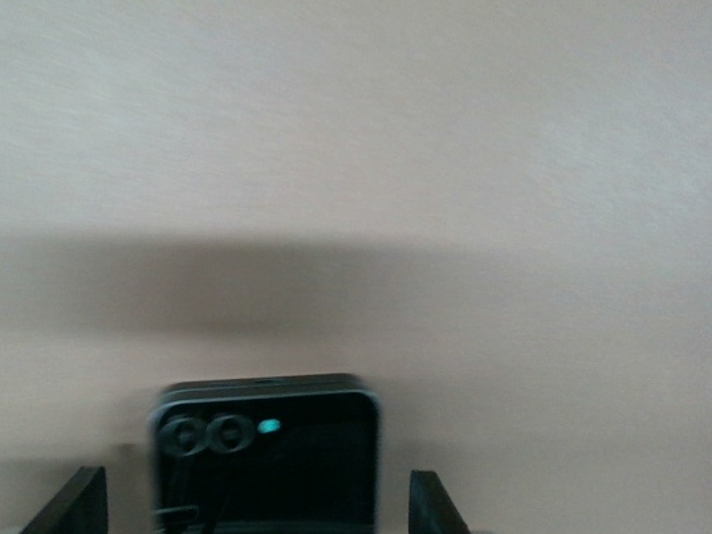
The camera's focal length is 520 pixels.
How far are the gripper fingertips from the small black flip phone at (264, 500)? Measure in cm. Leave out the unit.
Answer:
1.6
